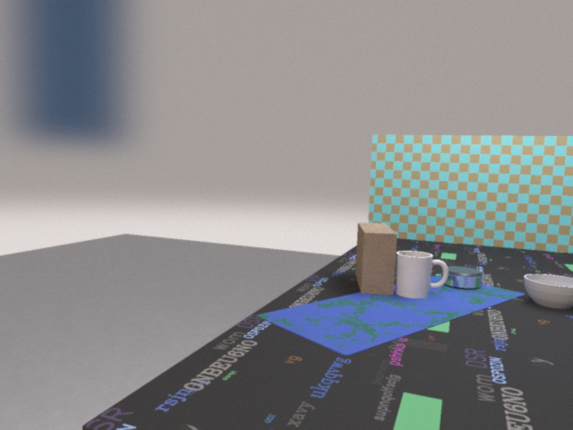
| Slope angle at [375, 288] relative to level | 90° |
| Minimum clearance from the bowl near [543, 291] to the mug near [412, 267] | 14.8 cm |
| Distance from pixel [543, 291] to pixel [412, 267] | 24.5 cm |
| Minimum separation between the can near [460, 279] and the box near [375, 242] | 12.3 cm |
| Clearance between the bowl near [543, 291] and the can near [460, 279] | 8.7 cm |
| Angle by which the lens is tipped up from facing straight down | 84° |
